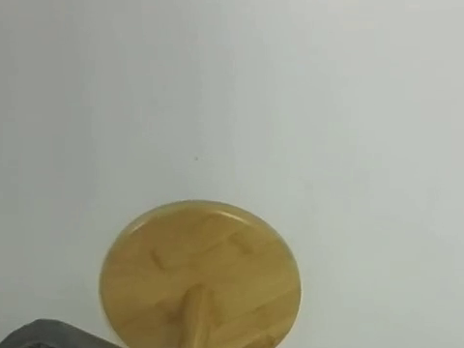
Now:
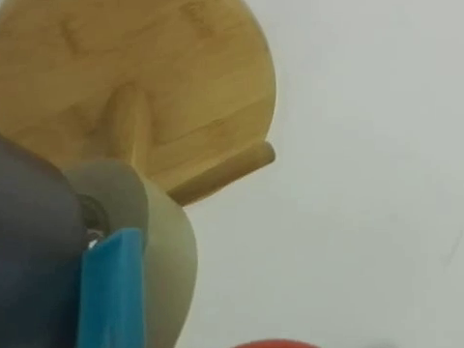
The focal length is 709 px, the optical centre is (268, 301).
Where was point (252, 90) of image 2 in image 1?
[283, 285]
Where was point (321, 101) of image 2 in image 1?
[335, 288]
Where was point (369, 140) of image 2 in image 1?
[377, 313]
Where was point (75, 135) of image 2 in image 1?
[162, 322]
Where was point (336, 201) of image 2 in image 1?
out of view
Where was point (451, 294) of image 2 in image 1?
out of view
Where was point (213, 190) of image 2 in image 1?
out of view
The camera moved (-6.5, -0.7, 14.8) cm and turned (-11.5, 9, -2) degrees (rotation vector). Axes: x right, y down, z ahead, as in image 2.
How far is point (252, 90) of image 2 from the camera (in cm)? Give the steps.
Same point in image 1: (283, 285)
Lens distortion: small
Corrected for the turn = (283, 285) rotated by (11.5, -9, 2) degrees = (173, 137)
Shift in x = 173 - 252 = -79 px
Pixels from centre = 173 - 268 = -95 px
Depth = (focal length * move right - pixels from centre * move ahead) / shift = (709 * (-6.5) - (-95) * 14.8) / (-79) = (-4608.5 - (-1406)) / (-79) = -3202.5 / (-79) = 40.5 cm
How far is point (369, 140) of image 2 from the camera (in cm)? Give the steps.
Same point in image 1: (377, 313)
Lens distortion: small
Corrected for the turn = (377, 313) rotated by (11.5, -9, 2) degrees = (267, 172)
Shift in x = 267 - 369 = -102 px
Pixels from centre = 267 - 268 = -1 px
Depth = (focal length * move right - pixels from centre * move ahead) / shift = (709 * (-6.5) - (-1) * 14.8) / (-102) = (-4608.5 - (-14.8)) / (-102) = -4593.7 / (-102) = 45.0 cm
